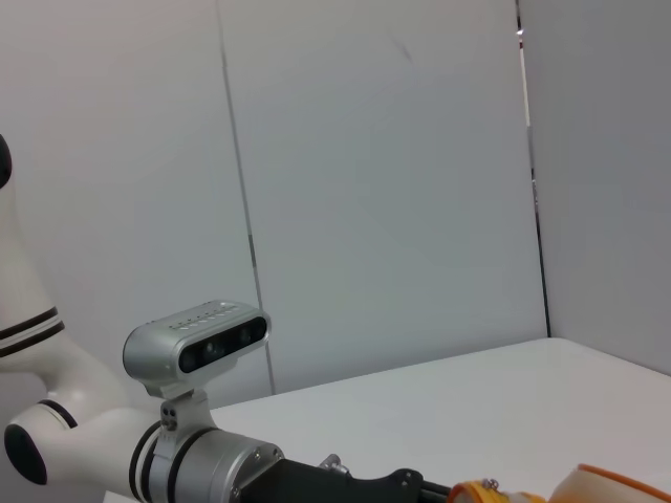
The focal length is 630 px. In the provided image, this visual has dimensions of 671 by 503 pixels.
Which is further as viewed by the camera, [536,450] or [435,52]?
[435,52]

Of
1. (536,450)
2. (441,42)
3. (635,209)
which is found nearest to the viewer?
(536,450)

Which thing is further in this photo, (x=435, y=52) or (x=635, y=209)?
(x=435, y=52)

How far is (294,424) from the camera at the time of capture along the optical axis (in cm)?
73.8

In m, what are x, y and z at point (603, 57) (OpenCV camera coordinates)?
(0.290, -0.218, 0.714)

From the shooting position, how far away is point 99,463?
15.40 inches

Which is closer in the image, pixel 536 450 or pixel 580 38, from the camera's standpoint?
pixel 536 450

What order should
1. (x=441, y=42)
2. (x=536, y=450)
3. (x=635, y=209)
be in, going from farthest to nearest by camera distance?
1. (x=441, y=42)
2. (x=635, y=209)
3. (x=536, y=450)

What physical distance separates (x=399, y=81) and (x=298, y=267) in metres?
0.28

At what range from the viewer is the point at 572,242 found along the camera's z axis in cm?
83.7

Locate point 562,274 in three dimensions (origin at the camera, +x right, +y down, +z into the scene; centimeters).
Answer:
(30.2, 2.9, 87.6)

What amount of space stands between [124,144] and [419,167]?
37.9 centimetres

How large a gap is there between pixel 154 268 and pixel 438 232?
1.249 ft

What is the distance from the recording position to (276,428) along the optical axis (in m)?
0.73

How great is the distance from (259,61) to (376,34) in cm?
15.8

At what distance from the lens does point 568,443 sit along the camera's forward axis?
607mm

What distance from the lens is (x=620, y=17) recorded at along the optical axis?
67.7 cm

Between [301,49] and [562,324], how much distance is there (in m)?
0.52

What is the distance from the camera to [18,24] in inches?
28.70

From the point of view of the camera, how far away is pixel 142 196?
781mm

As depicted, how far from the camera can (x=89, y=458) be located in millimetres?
396

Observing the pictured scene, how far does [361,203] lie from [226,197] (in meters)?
0.18

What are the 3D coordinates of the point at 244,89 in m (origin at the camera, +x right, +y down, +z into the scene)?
(-0.122, -0.204, 0.795)
